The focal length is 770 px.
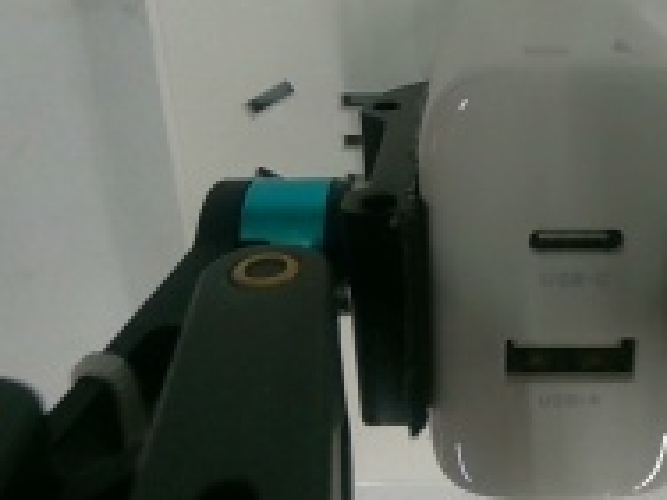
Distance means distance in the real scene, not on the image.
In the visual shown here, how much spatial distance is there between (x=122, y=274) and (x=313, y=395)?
0.416ft

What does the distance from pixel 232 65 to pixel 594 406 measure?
72mm

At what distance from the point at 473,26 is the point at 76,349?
0.13m

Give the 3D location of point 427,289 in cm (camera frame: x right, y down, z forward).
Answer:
(0.9, 0.3, 6.9)

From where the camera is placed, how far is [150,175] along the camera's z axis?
0.16 m

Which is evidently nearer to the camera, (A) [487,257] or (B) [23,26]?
(A) [487,257]

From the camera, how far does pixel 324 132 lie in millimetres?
118

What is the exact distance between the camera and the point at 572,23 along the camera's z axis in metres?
0.07

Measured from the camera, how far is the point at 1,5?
147 mm

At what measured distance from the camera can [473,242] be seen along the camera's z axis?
6.6 centimetres

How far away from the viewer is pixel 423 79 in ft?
0.36

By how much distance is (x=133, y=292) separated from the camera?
174 mm

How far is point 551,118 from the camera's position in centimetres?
6.2

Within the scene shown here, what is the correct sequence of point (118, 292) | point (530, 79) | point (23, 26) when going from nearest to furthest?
point (530, 79) < point (23, 26) < point (118, 292)

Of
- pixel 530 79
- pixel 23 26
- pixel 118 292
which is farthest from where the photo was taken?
pixel 118 292

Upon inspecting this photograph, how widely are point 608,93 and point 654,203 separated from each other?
0.035 feet

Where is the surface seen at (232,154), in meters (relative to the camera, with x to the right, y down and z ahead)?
(-0.015, -0.015, 0.122)

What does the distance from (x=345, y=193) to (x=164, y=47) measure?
52mm

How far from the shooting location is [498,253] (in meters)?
0.07

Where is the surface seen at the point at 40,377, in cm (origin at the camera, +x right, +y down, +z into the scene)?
(-6.3, 2.8, 18.9)

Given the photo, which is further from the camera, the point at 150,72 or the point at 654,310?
the point at 150,72
